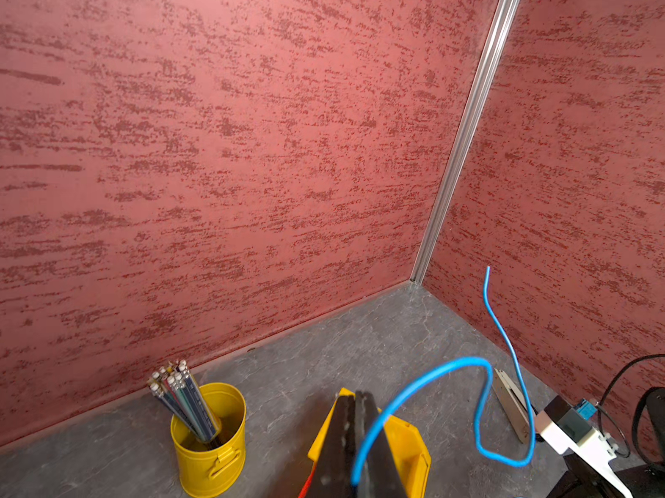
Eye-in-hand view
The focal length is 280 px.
Question: Say the depth of pixel (554, 67). No need to be exact.
Answer: 60 centimetres.

Question: 100 centimetres — is pixel (228, 136) closer than that to the camera? (yes/no)
Answer: Yes.

Question: distance camera pixel (220, 25)
No need to be exact.
Answer: 37 centimetres.

Question: Give me the range from the camera to pixel (171, 120). No need to be exact.
Answer: 39 centimetres.

Question: Calculate the distance from pixel (220, 25) to pixel (228, 136). No need to be exact.
Answer: 13 centimetres.

